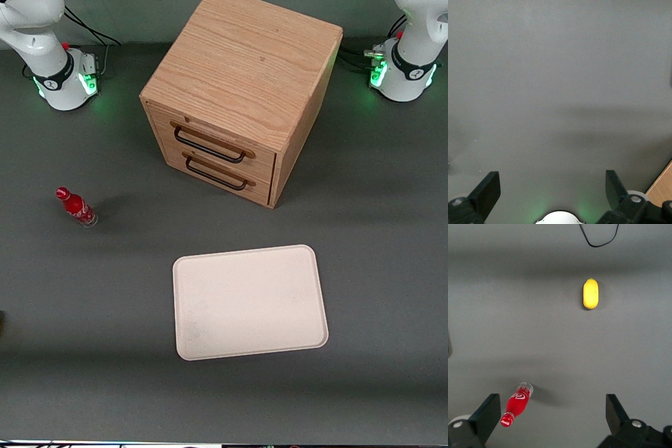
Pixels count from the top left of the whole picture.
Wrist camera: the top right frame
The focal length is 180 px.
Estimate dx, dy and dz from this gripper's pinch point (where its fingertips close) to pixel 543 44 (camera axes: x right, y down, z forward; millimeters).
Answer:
(-35, -236, 327)

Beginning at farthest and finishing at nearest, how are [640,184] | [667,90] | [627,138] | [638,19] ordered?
[640,184], [627,138], [667,90], [638,19]

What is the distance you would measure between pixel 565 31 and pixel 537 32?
7.3 cm

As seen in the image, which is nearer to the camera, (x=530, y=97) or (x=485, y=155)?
(x=530, y=97)

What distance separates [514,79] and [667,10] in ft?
1.444

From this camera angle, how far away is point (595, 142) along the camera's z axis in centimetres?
57.2

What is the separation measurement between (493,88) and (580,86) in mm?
252

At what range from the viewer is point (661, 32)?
1.554 feet

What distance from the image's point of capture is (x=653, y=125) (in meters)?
0.551

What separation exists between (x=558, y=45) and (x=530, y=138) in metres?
0.291

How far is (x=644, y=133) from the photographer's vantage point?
55.8 centimetres

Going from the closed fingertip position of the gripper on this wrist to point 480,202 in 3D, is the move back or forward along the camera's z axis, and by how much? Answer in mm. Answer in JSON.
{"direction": "back", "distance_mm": 47}

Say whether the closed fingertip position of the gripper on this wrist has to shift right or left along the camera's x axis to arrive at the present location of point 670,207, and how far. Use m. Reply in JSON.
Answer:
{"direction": "right", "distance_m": 0.065}

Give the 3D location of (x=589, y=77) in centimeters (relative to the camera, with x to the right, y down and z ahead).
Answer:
(8.3, -9.8, 51.3)

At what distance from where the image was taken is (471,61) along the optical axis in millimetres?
507

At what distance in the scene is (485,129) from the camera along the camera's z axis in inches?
22.28

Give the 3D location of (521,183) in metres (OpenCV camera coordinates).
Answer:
(-0.134, 0.245, 0.622)

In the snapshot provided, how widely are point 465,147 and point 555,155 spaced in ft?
0.960

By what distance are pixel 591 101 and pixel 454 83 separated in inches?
15.80

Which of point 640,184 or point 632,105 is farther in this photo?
point 640,184

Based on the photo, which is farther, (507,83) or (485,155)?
(485,155)

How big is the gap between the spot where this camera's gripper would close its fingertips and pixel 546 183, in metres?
0.497

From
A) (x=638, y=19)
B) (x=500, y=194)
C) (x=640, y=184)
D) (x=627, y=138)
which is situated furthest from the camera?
(x=640, y=184)

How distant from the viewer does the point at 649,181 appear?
610 mm

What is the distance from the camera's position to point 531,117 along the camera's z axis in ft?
1.809

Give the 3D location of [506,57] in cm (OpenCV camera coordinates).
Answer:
(-14.5, -15.0, 50.2)
